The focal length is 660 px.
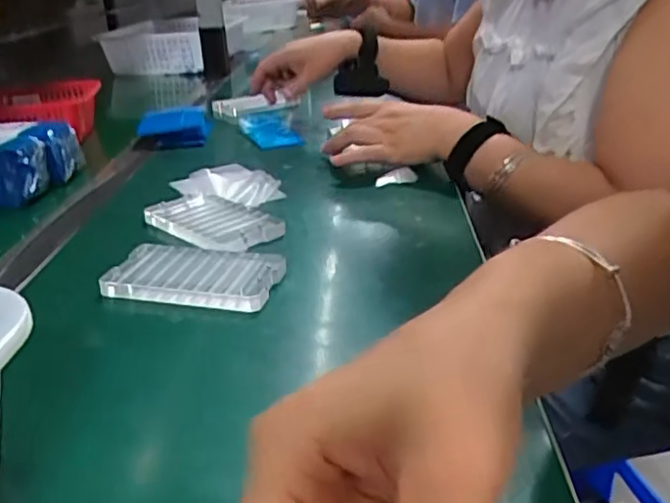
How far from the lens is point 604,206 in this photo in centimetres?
33.9

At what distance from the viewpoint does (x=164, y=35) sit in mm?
1178

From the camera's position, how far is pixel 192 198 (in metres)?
0.60

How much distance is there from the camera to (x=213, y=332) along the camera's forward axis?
42.9 centimetres

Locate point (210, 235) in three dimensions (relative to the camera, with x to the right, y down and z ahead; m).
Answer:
(-0.101, -0.013, 0.535)

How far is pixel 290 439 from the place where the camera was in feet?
0.58

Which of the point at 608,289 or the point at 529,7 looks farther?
the point at 529,7

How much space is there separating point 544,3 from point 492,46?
82 millimetres

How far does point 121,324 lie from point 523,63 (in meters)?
0.46

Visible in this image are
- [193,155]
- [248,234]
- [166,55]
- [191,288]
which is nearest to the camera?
[191,288]

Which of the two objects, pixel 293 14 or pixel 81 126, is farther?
pixel 293 14

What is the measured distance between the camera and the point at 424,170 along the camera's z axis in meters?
0.68

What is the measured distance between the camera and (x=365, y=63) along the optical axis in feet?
2.79

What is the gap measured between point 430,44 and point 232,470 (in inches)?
28.96

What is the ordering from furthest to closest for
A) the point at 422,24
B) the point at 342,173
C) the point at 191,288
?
1. the point at 422,24
2. the point at 342,173
3. the point at 191,288

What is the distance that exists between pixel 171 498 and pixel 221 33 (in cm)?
109.1

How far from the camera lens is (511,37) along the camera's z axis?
2.392 feet

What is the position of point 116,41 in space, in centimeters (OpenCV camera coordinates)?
(-38.7, -37.3, 116.2)

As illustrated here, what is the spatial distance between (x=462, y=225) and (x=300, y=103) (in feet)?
1.30

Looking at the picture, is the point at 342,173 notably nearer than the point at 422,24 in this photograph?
Yes

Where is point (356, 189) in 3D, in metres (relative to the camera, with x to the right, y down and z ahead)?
(0.021, -0.061, 0.658)

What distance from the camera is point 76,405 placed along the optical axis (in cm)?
36.3

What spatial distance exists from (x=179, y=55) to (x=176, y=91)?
7.2cm
